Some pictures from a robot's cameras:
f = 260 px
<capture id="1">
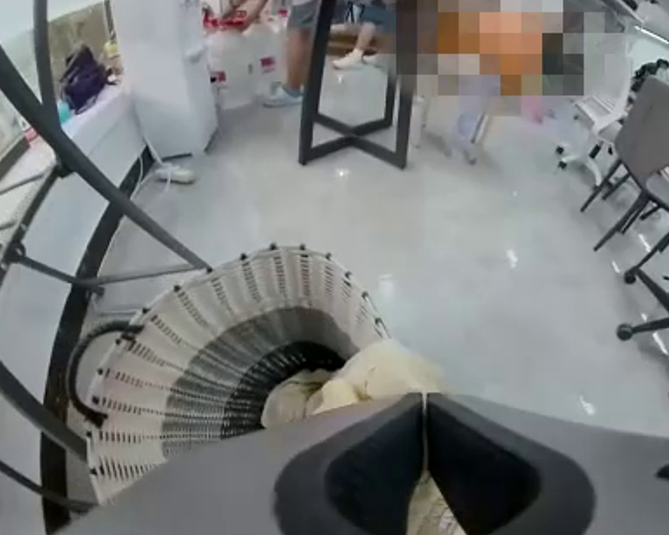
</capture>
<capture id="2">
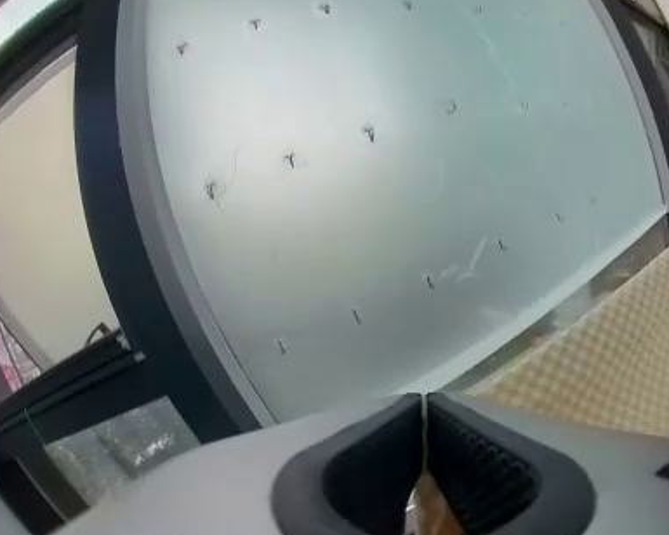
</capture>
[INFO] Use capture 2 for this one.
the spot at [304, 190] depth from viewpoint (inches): 18.7
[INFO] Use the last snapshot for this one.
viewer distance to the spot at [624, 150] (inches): 19.4
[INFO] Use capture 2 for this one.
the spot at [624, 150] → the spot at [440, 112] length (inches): 29.5
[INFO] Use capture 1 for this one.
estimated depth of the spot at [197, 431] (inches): 16.3
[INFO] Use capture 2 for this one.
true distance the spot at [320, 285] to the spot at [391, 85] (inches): 16.6
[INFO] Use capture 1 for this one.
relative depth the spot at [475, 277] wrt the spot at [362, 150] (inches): -16.7
